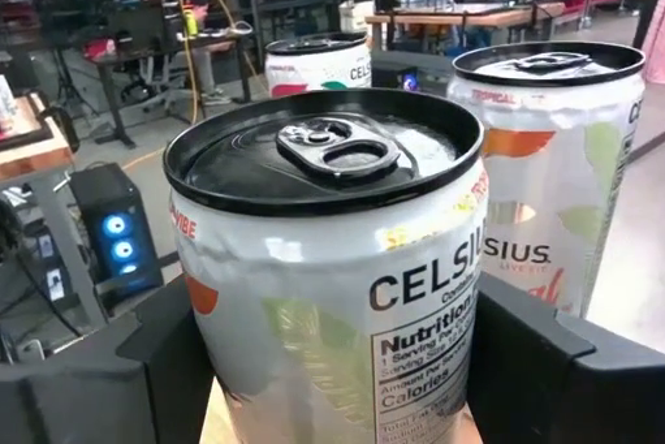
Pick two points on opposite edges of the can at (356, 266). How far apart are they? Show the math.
Actual size: about 5.0 cm
Endpoints: (182, 266), (478, 266)
Size in pixels = 478 - 182 = 296 px
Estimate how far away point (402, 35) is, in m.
3.518
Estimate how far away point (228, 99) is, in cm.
428.7
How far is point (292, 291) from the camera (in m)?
0.062
